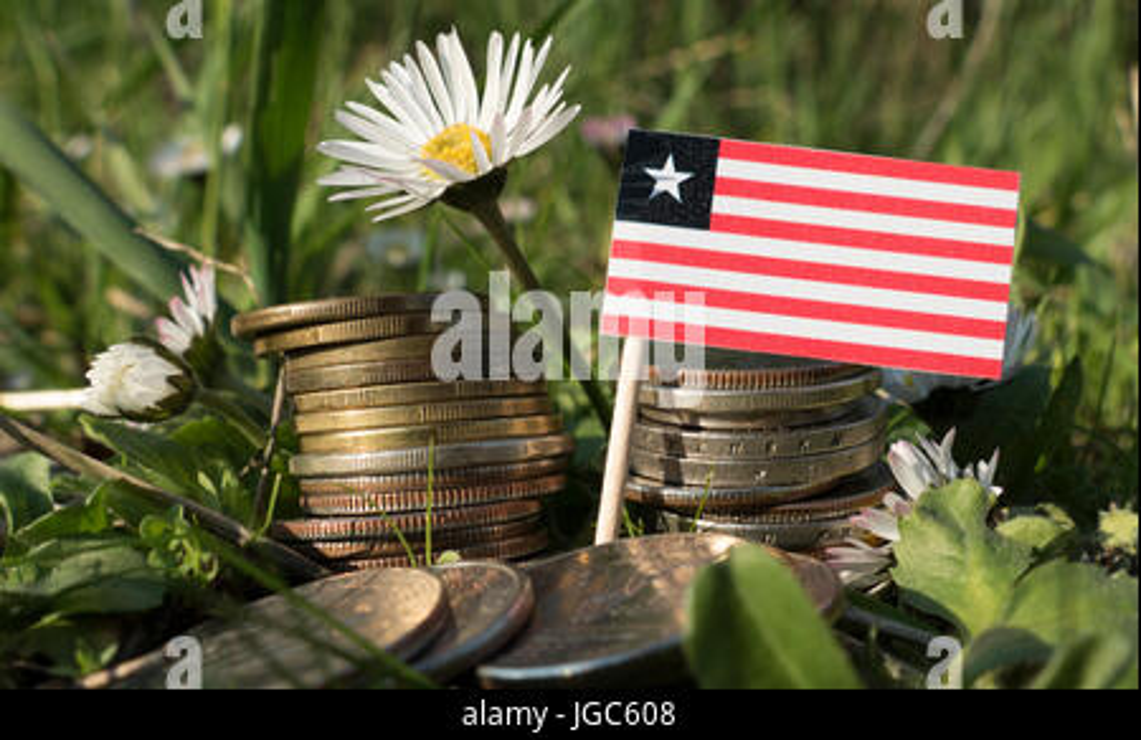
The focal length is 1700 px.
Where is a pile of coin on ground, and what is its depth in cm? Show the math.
Position in the image: (404, 439)
Edge pixels: (242, 315), (543, 548)
Apparent span = sqrt((543 - 242)^2 + (548 - 315)^2) = 381 px
True span: about 3.2 cm
Depth = focal length * true span / apparent span = 1700 * 3.2 / 381 = 14.3 cm
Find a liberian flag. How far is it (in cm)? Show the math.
Position in the image: (815, 254)
Edge pixels: (617, 234), (1007, 274)
Apparent span = sqrt((1007 - 617)^2 + (274 - 234)^2) = 392 px
True span: about 3.2 cm
Depth = focal length * true span / apparent span = 1700 * 3.2 / 392 = 13.9 cm
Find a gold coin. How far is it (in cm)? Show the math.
Position in the image: (434, 457)
Edge pixels: (290, 470), (574, 444)
Apparent span = sqrt((574 - 290)^2 + (470 - 444)^2) = 285 px
True span: about 2.3 cm
Depth = focal length * true span / apparent span = 1700 * 2.3 / 285 = 13.7 cm
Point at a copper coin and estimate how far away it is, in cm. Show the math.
Position in the image: (305, 637)
Edge pixels: (82, 685), (444, 601)
Apparent span = sqrt((444 - 82)^2 + (685 - 601)^2) = 372 px
True span: about 2.6 cm
Depth = focal length * true span / apparent span = 1700 * 2.6 / 372 = 11.9 cm
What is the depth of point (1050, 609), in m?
0.115
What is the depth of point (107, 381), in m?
0.142
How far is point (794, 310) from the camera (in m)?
0.136
